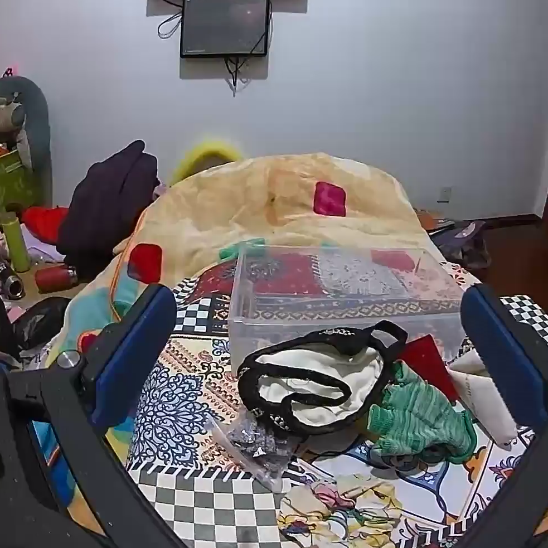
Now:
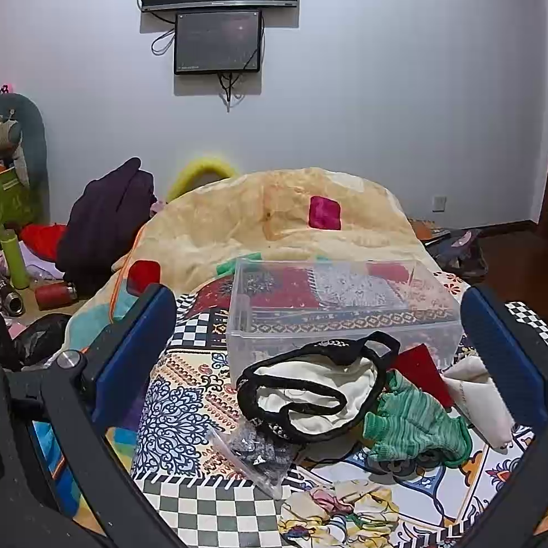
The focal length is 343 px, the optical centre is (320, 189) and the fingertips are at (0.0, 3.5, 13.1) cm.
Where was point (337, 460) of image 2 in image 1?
[339, 453]
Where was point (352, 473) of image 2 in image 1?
[355, 466]
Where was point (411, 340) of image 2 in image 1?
[416, 330]
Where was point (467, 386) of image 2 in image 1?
[473, 379]
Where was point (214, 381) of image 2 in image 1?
[214, 368]
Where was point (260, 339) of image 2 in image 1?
[263, 326]
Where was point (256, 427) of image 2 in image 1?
[257, 417]
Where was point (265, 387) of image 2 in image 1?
[267, 376]
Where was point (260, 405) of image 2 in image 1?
[262, 394]
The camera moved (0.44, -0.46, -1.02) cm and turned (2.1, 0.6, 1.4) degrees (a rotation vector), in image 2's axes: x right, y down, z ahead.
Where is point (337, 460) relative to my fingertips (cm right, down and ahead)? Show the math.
In image 1: (339, 453)
Lens distortion: too large to triangulate
Depth ≈ 22.5 cm
Right of the camera ≈ 1.5 cm
Down from the camera ≈ 23.2 cm
From the fingertips = (right, down, depth) - fingertips = (1.5, 23.2, 22.5) - (0.0, 3.5, 13.1) = (1.5, 19.7, 9.4) cm
Would the fingertips close on that exact spot? no
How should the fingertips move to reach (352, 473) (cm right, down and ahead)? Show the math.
In image 1: (355, 466)
Lens distortion: too large to triangulate
Depth ≈ 21.2 cm
Right of the camera ≈ 2.7 cm
Down from the camera ≈ 23.7 cm
From the fingertips = (right, down, depth) - fingertips = (2.7, 23.7, 21.2) - (0.0, 3.5, 13.1) = (2.7, 20.2, 8.1) cm
Would the fingertips close on that exact spot? no
